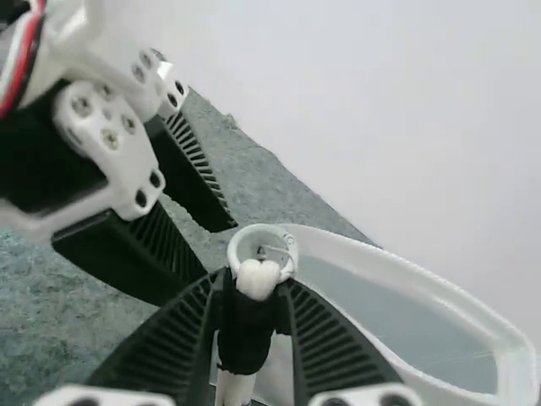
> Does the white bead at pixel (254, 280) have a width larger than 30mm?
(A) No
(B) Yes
A
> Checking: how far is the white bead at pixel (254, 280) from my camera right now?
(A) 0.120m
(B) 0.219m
A
